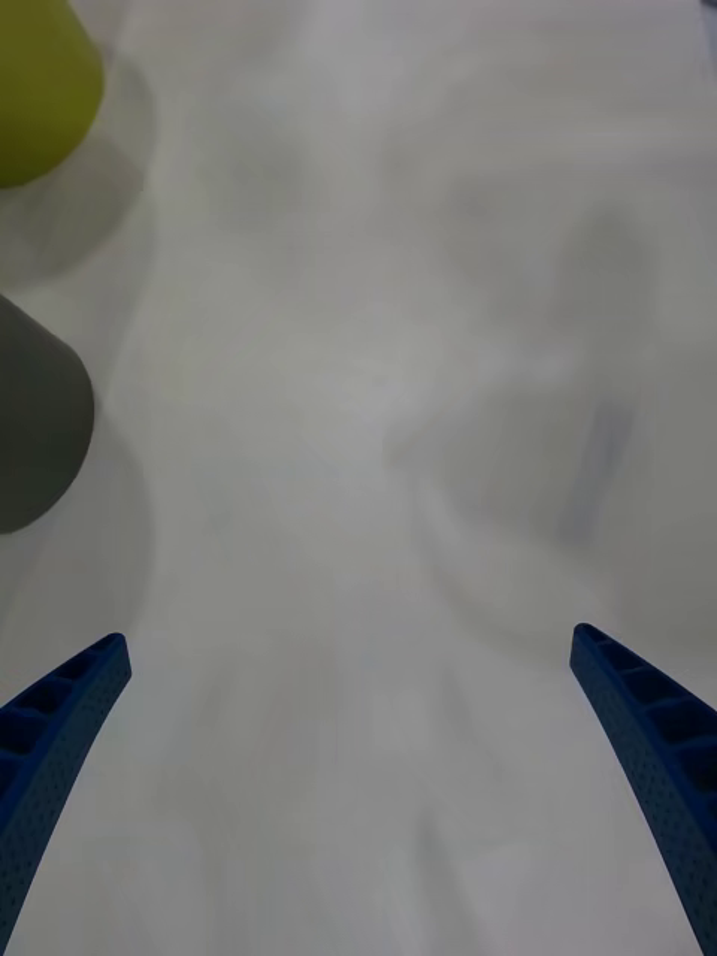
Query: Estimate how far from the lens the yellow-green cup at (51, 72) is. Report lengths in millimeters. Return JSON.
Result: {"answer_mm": 421}
